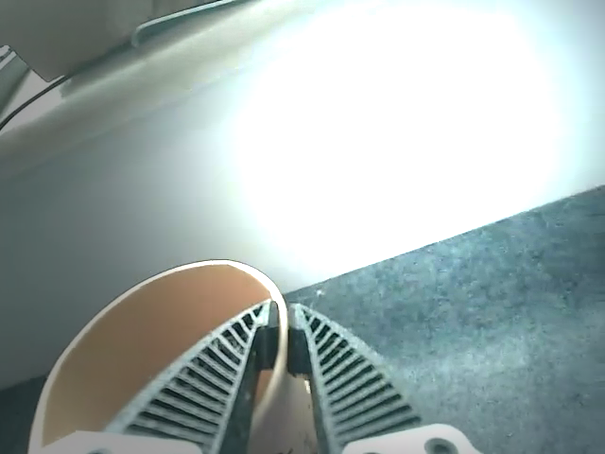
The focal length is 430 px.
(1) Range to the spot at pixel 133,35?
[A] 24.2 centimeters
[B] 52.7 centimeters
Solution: [A]
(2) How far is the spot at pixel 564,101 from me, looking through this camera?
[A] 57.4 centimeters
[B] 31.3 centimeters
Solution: [B]
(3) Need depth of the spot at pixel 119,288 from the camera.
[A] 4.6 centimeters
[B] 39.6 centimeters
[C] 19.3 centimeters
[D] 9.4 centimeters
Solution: [B]
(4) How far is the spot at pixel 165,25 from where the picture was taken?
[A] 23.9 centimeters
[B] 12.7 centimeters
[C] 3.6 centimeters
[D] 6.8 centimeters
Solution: [A]
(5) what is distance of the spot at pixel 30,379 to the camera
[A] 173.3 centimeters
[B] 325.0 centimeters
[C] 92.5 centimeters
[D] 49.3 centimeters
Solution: [D]
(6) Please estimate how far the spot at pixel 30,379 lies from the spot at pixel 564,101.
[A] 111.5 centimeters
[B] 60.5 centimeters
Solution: [B]
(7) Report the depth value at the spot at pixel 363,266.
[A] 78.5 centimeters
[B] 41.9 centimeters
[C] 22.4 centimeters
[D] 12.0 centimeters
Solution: [B]
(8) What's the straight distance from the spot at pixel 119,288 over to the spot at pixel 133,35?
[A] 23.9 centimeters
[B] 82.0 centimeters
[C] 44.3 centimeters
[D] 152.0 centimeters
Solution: [A]
